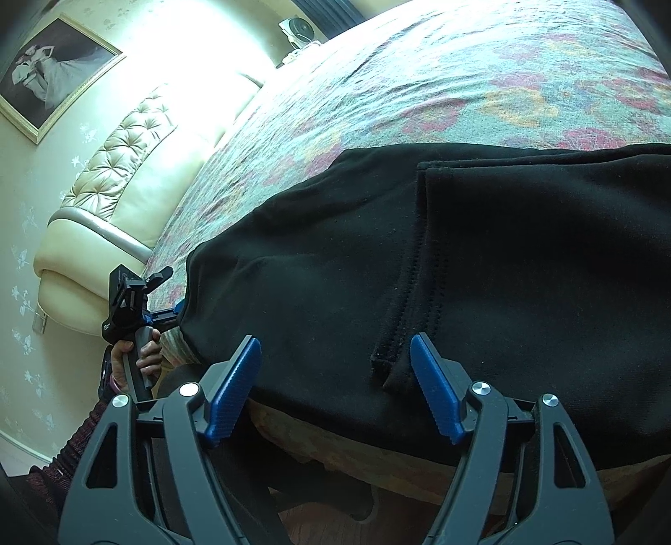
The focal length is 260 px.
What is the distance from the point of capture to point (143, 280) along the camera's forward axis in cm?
26.7

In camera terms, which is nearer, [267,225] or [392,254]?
[392,254]

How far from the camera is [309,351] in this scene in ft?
0.546

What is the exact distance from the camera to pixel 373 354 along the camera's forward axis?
0.134 m

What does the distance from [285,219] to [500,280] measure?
202mm

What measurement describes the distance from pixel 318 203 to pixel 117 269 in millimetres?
330

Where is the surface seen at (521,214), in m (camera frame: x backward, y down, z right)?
(-0.111, -0.030, 0.099)

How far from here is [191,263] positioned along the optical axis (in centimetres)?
33.0

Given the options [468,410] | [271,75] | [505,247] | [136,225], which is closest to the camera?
[468,410]

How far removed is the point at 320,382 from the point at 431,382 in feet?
0.269

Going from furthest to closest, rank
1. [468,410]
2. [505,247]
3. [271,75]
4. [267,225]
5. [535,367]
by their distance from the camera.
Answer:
[271,75]
[267,225]
[505,247]
[535,367]
[468,410]

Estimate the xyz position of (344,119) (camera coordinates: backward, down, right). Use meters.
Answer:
(-0.355, -0.237, 0.013)

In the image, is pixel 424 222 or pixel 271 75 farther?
pixel 271 75

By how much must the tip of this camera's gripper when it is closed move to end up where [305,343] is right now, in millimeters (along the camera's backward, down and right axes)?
(-42, 13, -22)

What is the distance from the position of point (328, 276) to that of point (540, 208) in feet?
0.490

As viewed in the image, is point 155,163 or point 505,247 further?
point 155,163

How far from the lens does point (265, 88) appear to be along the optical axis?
1204mm

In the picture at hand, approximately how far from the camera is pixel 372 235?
182 mm

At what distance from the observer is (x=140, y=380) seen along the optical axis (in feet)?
0.837

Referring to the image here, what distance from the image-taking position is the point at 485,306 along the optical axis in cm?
11.8

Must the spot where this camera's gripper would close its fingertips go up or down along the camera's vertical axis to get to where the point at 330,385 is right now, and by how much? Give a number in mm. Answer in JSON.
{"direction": "down", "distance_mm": 32}

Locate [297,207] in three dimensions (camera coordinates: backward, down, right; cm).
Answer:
(-24.7, -6.2, -3.8)

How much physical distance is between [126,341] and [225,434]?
13.21 inches

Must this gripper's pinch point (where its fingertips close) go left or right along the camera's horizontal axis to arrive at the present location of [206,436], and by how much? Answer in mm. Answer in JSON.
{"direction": "left", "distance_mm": 39}

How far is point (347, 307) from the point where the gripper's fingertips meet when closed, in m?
0.043

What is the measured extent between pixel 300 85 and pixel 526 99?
786 mm

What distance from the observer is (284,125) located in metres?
0.547
